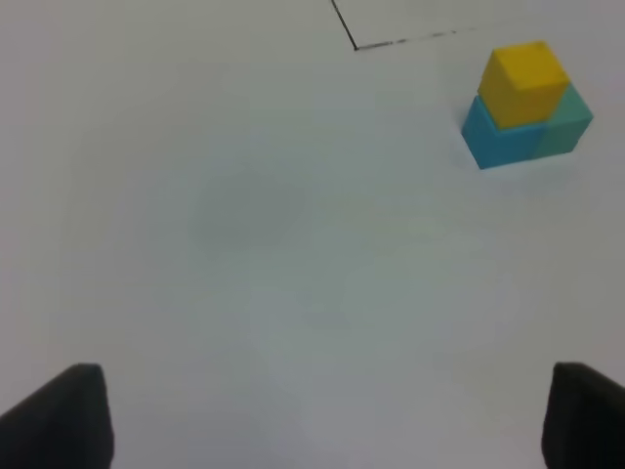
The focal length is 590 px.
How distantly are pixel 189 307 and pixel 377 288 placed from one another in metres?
0.126

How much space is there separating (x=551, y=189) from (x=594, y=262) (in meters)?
0.066

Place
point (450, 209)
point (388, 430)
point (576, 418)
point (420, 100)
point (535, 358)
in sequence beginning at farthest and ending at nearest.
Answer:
point (420, 100)
point (450, 209)
point (535, 358)
point (388, 430)
point (576, 418)

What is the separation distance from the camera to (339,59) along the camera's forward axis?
51.9 cm

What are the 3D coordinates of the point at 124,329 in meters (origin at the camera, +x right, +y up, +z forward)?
(-0.123, -0.058, 0.380)

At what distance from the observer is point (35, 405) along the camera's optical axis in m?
0.099

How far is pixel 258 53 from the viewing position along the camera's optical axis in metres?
0.521

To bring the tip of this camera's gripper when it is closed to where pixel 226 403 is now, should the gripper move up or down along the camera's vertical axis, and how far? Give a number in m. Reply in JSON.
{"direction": "down", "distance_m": 0.069}

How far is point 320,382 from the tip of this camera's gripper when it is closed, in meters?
0.248

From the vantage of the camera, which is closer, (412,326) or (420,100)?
(412,326)

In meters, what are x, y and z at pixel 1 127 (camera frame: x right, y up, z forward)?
(-0.247, 0.086, 0.467)

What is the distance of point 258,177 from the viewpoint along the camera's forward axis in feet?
1.474

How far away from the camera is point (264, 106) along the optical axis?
1.601ft

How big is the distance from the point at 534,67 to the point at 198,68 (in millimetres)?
270

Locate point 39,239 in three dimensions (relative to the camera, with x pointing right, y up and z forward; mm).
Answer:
(-193, -1, 414)

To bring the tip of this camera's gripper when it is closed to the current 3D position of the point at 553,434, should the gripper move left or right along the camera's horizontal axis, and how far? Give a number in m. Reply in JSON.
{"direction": "right", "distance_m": 0.044}

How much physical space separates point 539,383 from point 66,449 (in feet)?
1.071

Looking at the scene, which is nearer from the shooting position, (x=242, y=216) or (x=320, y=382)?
(x=320, y=382)

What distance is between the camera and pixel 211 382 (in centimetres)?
36.3

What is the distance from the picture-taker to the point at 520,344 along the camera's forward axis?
0.383 m

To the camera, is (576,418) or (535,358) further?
(535,358)

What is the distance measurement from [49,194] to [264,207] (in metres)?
0.156

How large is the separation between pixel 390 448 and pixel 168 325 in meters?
0.157

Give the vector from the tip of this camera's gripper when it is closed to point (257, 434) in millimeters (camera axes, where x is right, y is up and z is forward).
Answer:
(-39, -84, 223)

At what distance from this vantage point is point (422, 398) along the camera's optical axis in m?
0.362

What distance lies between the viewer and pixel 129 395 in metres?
0.357

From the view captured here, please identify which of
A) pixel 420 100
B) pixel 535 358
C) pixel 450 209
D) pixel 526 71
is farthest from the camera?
pixel 420 100
